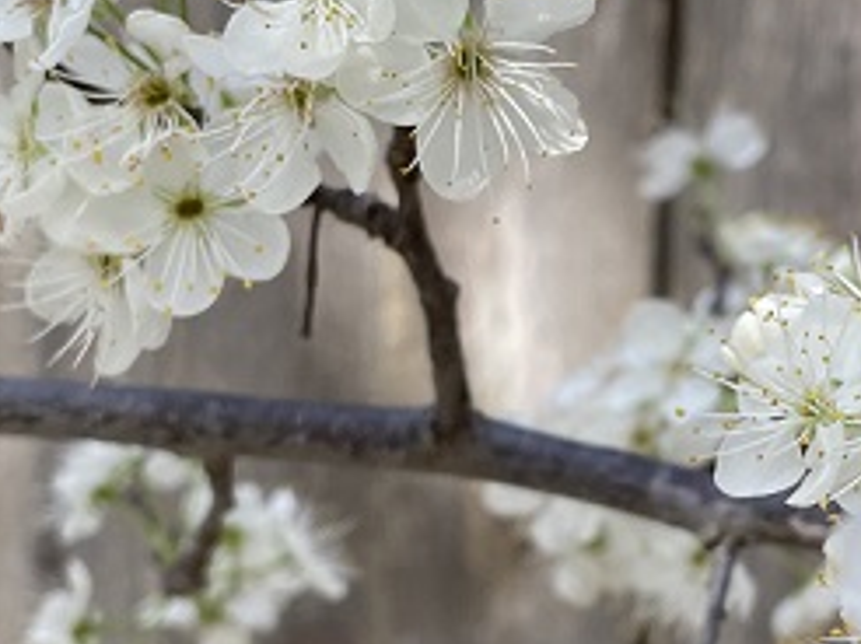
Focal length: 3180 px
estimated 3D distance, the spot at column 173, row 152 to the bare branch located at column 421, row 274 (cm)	3.1
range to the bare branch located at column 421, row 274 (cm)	33.8
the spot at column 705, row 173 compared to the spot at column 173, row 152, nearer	spot at column 173, row 152
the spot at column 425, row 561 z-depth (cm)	45.7
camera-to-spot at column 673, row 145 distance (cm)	42.0
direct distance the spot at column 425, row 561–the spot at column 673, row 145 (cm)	7.5
